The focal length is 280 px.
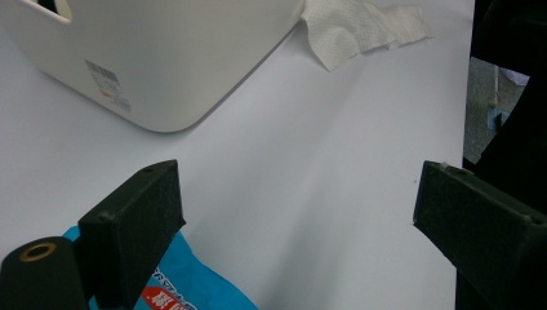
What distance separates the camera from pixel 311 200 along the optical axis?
0.674ft

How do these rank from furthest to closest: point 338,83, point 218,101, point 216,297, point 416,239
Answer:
1. point 338,83
2. point 218,101
3. point 416,239
4. point 216,297

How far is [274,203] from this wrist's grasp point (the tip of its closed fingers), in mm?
92

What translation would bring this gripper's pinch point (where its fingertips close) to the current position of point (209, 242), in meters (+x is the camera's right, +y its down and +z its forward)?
(-0.051, 0.048, 0.066)

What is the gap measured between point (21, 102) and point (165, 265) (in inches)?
7.71

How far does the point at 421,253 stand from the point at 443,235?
12.8cm

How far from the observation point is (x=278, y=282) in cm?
17.1

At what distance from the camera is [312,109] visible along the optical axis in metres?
0.257

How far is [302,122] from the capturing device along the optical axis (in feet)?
0.810

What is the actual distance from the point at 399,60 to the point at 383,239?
218 mm

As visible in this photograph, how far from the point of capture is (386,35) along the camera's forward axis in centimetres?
31.8

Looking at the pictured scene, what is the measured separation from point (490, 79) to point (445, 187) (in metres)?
1.842

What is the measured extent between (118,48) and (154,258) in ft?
0.394

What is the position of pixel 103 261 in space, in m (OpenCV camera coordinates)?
(-0.038, 0.024, 0.062)

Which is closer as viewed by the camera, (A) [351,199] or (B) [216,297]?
(B) [216,297]

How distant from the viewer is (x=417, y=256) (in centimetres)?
19.2

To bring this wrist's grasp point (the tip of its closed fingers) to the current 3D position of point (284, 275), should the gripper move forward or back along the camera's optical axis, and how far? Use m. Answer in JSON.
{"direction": "forward", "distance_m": 0.060}

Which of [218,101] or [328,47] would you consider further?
[328,47]

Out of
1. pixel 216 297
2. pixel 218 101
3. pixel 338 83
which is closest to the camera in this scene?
pixel 216 297

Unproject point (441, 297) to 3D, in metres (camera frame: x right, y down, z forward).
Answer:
(0.109, 0.092, 0.179)

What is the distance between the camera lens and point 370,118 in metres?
0.260

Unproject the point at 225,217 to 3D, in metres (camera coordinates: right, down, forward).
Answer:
(-0.033, 0.042, 0.190)

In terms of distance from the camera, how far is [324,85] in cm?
27.7

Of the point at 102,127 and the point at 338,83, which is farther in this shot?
the point at 338,83

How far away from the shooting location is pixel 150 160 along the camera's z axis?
20.6 centimetres

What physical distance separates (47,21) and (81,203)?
11.0 cm

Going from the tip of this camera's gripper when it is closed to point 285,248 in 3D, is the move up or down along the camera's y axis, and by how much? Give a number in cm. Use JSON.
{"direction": "down", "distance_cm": 5.4}
